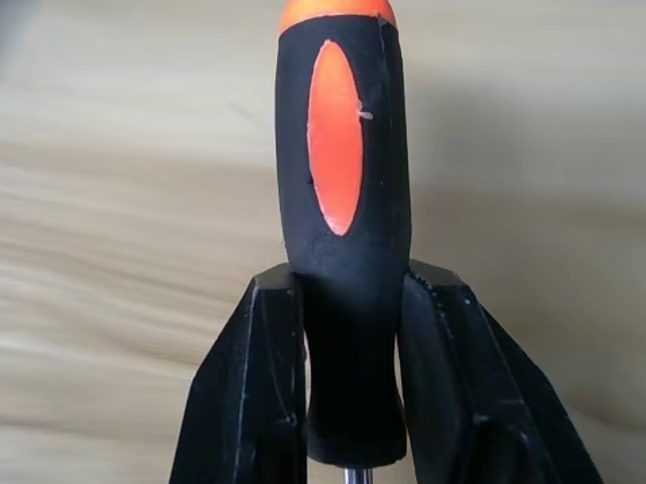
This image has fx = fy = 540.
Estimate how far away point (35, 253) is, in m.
0.20
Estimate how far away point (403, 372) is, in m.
0.09
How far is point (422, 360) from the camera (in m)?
0.08
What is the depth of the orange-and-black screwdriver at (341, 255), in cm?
9.6
